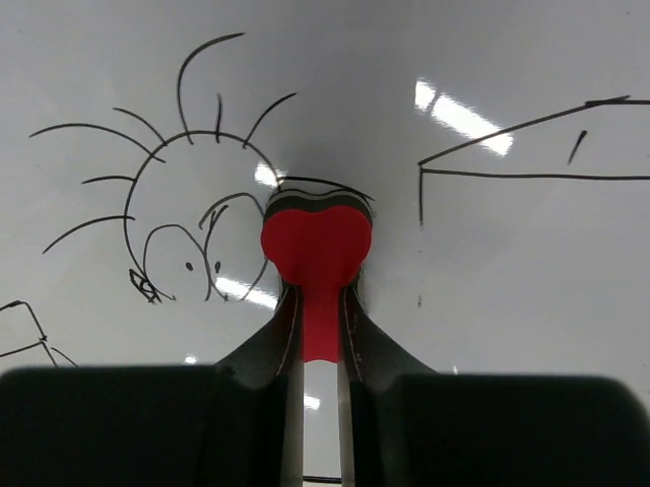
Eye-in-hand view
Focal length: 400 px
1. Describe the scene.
A gripper with dark fingers is over a glossy white surface, with a red and black object between its fingertips. Black marker lines are drawn on the surface, including a round cartoon-like head with eyes and strands of hair. Bright reflections show on the surface.
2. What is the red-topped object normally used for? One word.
Erasing
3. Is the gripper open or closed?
Mostly closed, around an object
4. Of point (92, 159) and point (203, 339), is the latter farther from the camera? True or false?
true
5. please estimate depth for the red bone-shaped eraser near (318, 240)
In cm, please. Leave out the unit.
13.5
